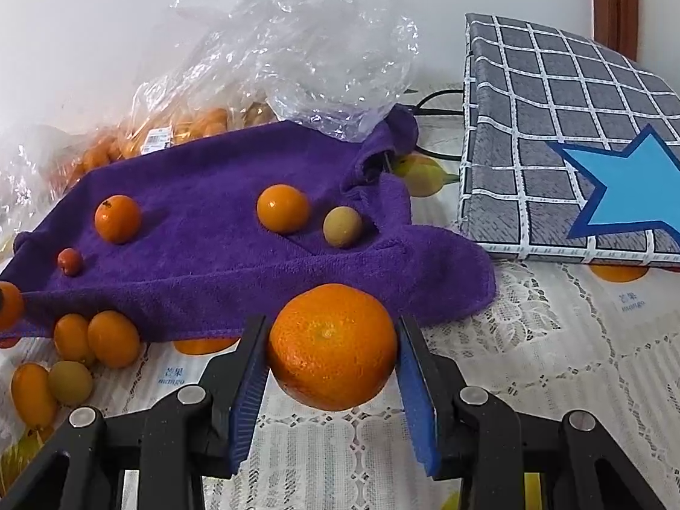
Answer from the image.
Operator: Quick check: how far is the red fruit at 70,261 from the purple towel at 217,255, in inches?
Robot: 6
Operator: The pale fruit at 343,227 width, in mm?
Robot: 23
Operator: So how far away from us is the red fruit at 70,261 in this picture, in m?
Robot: 0.25
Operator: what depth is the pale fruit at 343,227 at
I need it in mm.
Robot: 217
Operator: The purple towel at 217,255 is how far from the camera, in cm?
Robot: 24
